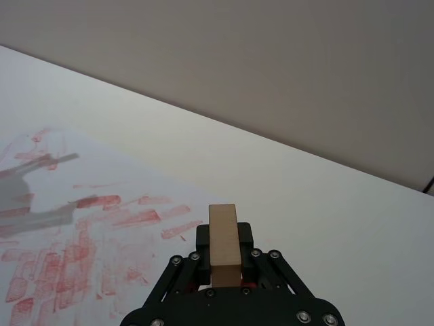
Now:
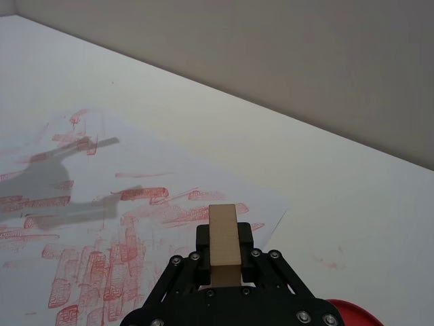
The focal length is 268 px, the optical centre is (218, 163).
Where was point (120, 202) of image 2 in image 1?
[76, 209]
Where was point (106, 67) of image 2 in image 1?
[69, 88]
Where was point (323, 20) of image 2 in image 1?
[255, 44]
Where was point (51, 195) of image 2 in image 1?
[12, 207]
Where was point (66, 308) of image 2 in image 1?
[22, 301]
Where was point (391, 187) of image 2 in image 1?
[318, 184]
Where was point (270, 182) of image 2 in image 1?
[212, 185]
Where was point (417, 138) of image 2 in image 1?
[341, 141]
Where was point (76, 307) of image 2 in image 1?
[31, 299]
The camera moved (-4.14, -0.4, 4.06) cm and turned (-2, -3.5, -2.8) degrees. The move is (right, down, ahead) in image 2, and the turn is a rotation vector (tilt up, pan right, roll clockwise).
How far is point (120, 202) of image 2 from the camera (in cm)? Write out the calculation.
Same point in image 1: (76, 209)
Lens distortion: small
With the camera's turn undone = (76, 209) rotated by (2, 3.5, 2.8) degrees = (95, 192)
Disparity in x = 95 - 120 = -25 px
Pixels from centre = 95 - 218 = -123 px
Depth = (focal length · move right - pixels from centre · move ahead) / disparity = (268 · (-4.14) - (-123) · 4.06) / (-25) = (-1109.52 - (-499.38)) / (-25) = -610.14 / (-25) = 24.4 cm
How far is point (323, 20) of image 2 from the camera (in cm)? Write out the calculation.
Same point in image 1: (255, 44)
Lens distortion: small
With the camera's turn undone = (255, 44) rotated by (2, 3.5, 2.8) degrees = (279, 34)
Disparity in x = 279 - 323 = -44 px
Pixels from centre = 279 - 218 = 61 px
Depth = (focal length · move right - pixels from centre · move ahead) / disparity = (268 · (-4.14) - 61 · 4.06) / (-44) = (-1109.52 - 247.66) / (-44) = -1357.18 / (-44) = 30.8 cm
